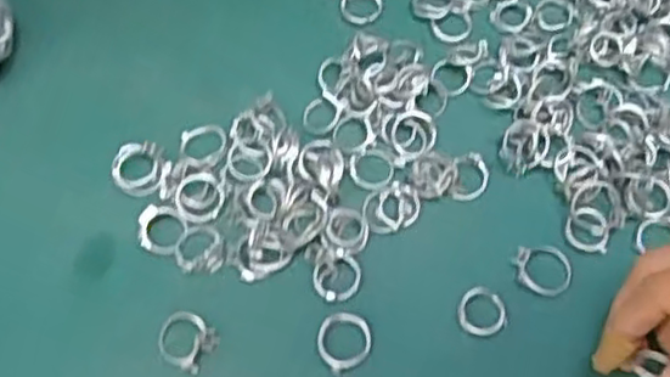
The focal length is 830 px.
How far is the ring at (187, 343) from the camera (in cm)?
35.1
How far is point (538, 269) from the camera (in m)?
0.363
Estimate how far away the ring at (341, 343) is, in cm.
35.1
